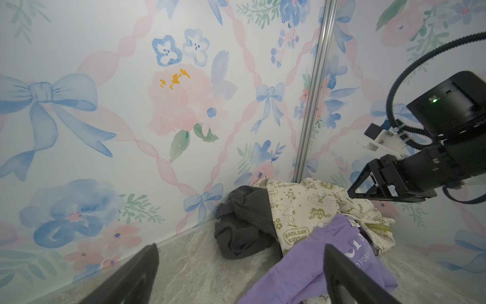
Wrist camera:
Prompt: The lavender cloth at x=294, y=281 within 30 inches of the fingers' ends?
A) No B) Yes
Response: B)

Prompt: how far are the fingertips from the dark garment at x=245, y=233?
A) 50.6 inches B) 95.1 inches C) 14.3 inches D) 27.0 inches
Response: C)

